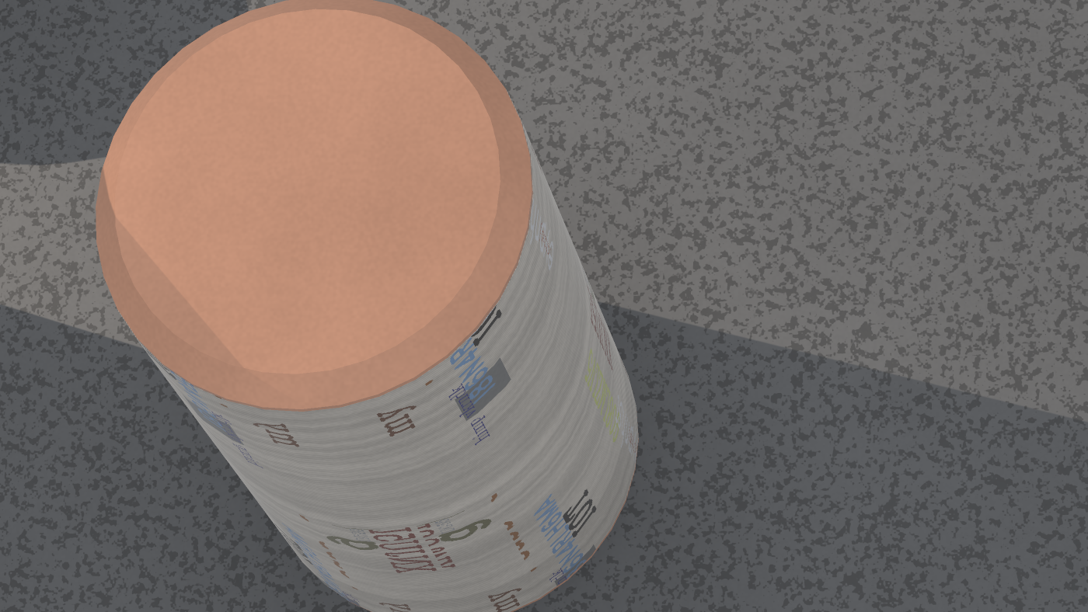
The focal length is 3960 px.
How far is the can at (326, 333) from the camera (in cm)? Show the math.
Real size ≈ 6.6 cm
Edges: (179, 396), (568, 232)
Apparent size = √((568 − 179)² + (396 − 232)²) = 422 px
Depth = focal length × real size ÷ apparent size = 3960 × 6.6 ÷ 422 = 61.9 cm
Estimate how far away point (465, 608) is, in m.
0.671
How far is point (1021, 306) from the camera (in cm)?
68.8
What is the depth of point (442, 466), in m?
0.608
